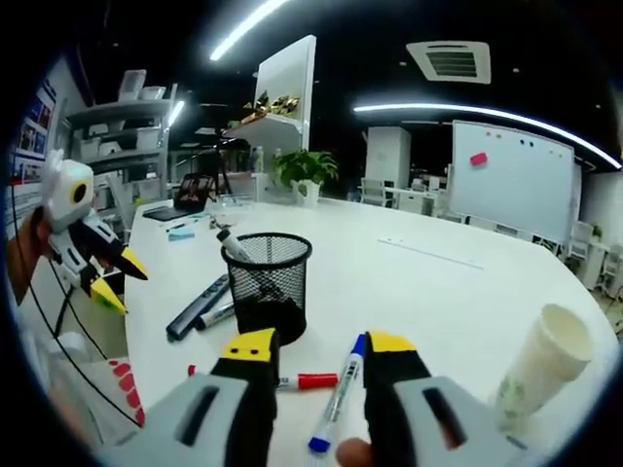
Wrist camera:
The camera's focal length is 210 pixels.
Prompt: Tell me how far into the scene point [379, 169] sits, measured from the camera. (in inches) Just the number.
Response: 220.3

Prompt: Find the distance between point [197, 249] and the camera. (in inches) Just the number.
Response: 16.5

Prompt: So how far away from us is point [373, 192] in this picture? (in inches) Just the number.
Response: 133.8

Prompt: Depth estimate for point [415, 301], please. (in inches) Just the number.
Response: 10.8

